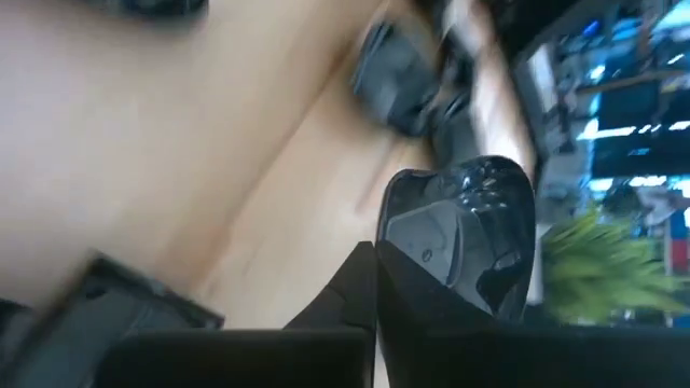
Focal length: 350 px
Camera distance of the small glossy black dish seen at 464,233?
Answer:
From the viewpoint of this photo, the small glossy black dish seen at 464,233 is 0.134 meters away.
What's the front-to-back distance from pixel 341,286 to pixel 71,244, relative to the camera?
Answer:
The extra depth of pixel 71,244 over pixel 341,286 is 0.056 meters.
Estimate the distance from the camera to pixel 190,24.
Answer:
The estimated depth of pixel 190,24 from the camera is 0.163 meters.
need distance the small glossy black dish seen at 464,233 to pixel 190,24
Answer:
The distance separating the small glossy black dish seen at 464,233 and pixel 190,24 is roughly 0.154 meters.
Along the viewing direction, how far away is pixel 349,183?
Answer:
Judging by eye, pixel 349,183 is 0.244 meters from the camera.
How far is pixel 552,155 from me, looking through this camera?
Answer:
Relative to the camera, pixel 552,155 sits at a depth of 0.585 meters.
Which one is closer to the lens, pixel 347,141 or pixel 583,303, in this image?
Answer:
Comparing how far pixel 347,141 and pixel 583,303 are from the camera, the nearer is pixel 347,141.
